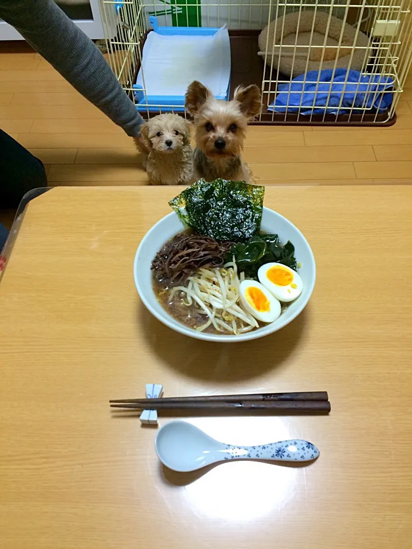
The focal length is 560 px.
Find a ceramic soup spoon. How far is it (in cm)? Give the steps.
Position in the image: (210, 450)
Edge pixels: (155, 446), (318, 454)
Size in the image = √((318 − 155)² + (454 − 446)²) = 163 px
True size ≈ 17.9 cm
Depth = focal length × true size / size in the image = 560 × 17.9 / 163 = 61.5 cm
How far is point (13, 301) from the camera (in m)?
0.748
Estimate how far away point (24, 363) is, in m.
0.689
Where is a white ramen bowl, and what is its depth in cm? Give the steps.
Position in the image: (265, 226)
Edge pixels: (135, 274), (315, 274)
Size in the image = 315 − 135 = 180 px
True size ≈ 22.9 cm
Depth = focal length × true size / size in the image = 560 × 22.9 / 180 = 71.2 cm
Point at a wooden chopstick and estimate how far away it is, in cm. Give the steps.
Position in the image: (232, 405)
Edge pixels: (110, 405), (328, 405)
Size in the image = 328 − 110 = 218 px
True size ≈ 25.1 cm
Depth = focal length × true size / size in the image = 560 × 25.1 / 218 = 64.5 cm
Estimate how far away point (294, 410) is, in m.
0.642
